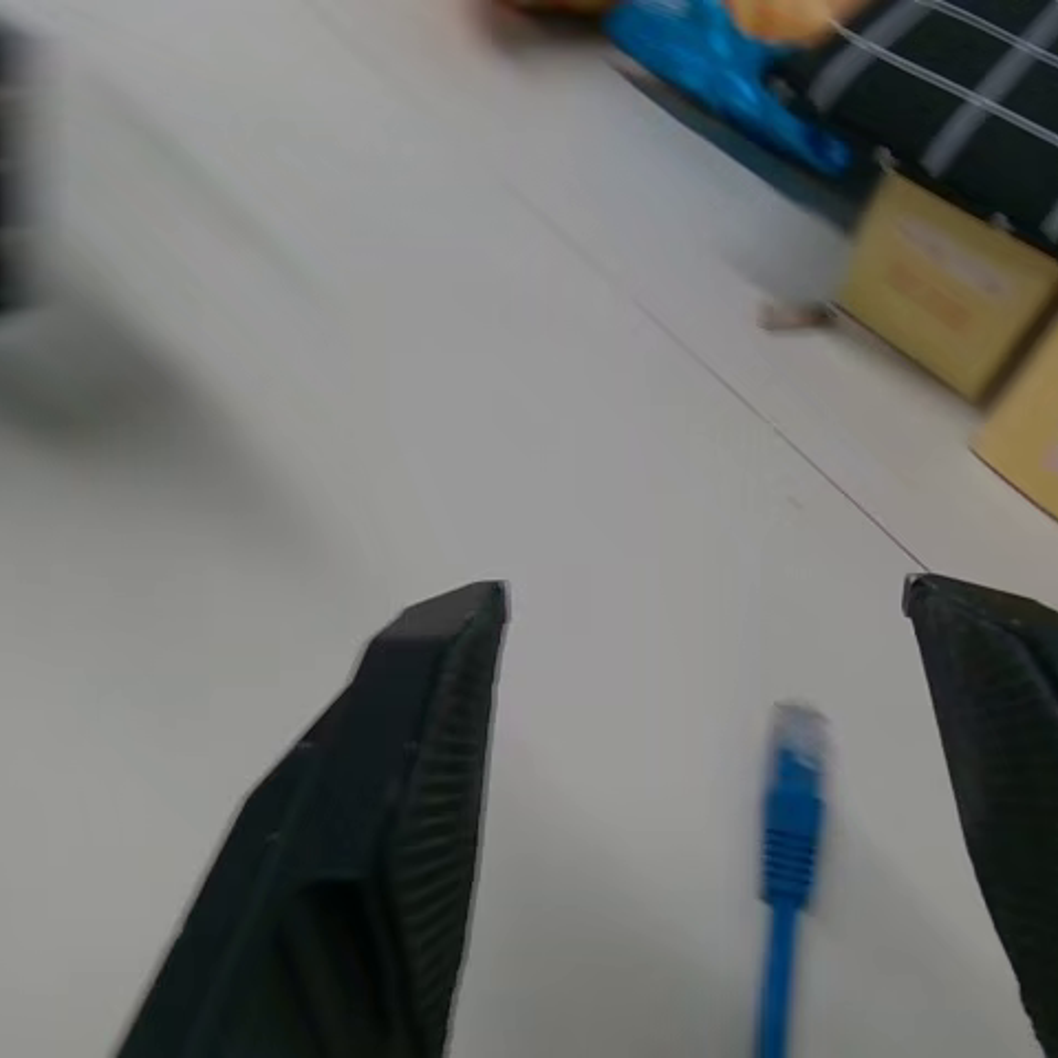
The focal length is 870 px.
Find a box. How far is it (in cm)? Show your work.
Pixel: (937, 281)
Edges: (856, 240), (1030, 340)
Span in pixels = √((1030 − 856)² + (340 − 240)²) = 201 px
Actual span ≈ 6.2 cm
Depth = focal length × actual span / span in pixels = 870 × 6.2 / 201 = 26.8 cm
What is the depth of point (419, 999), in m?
0.07
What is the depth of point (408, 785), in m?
0.07
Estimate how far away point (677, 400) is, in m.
0.27
